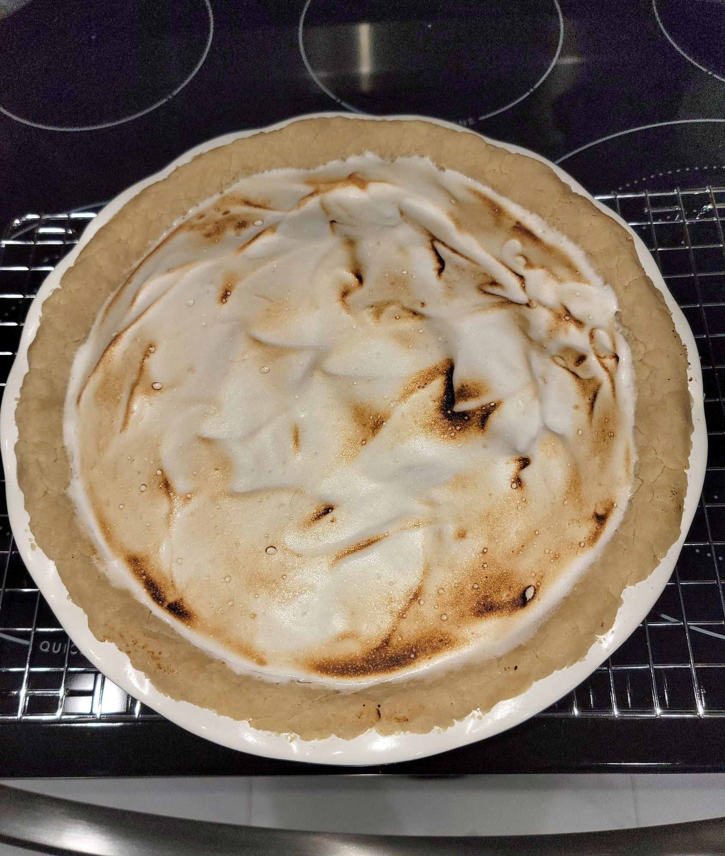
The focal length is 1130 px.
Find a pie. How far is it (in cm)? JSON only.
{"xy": [356, 425], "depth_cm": 40.7}
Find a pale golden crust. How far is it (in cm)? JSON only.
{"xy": [407, 693], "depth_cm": 40.7}
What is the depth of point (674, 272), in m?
0.529
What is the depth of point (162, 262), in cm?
44.4
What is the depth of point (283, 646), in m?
0.409
